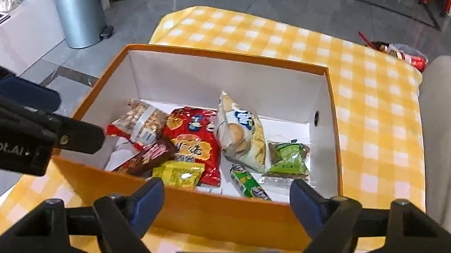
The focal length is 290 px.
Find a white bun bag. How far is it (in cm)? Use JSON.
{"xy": [240, 138], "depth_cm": 34.3}
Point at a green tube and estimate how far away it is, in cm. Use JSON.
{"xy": [249, 187], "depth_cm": 34.3}
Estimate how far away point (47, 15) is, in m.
1.22
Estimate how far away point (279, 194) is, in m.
0.36
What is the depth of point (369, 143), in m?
0.42
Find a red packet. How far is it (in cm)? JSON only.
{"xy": [194, 142], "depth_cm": 38.5}
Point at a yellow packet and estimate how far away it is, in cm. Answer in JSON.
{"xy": [177, 174], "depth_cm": 34.5}
